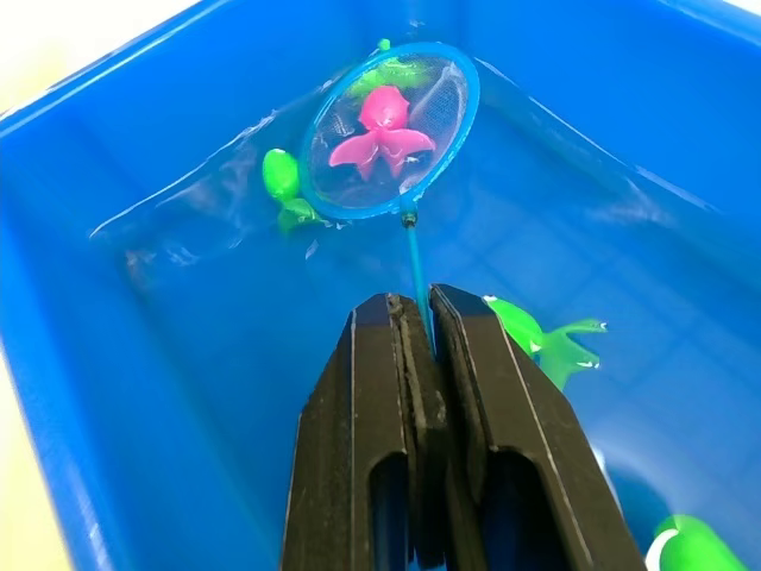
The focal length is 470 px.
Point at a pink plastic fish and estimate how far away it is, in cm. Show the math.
Position in the image: (387, 137)
Endpoints: (342, 163), (407, 117)
Size in the image = √((407 - 342)² + (163 - 117)²) = 80 px
Physical size ≈ 2.8 cm
Depth = focal length × physical size / size in the image = 470 × 2.8 / 80 = 16.4 cm
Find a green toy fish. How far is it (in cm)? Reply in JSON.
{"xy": [564, 357], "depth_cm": 14.8}
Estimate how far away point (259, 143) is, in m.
0.202
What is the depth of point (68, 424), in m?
0.094
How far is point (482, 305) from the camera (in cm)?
7.9
